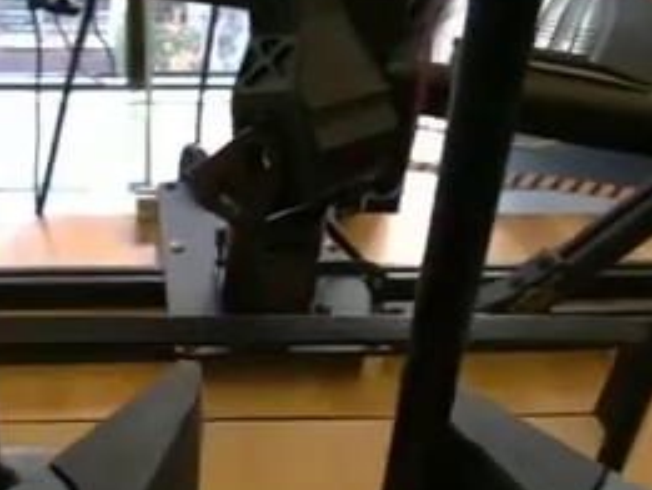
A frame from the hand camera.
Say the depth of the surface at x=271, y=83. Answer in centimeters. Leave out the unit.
40.1

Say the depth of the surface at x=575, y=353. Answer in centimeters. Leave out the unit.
52.5

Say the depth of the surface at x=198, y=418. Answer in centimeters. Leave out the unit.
9.0

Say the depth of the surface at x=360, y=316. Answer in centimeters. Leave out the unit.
48.4

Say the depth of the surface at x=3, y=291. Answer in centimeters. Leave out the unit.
47.6

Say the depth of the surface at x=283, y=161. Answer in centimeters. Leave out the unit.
41.0

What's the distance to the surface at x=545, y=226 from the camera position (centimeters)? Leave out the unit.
65.0

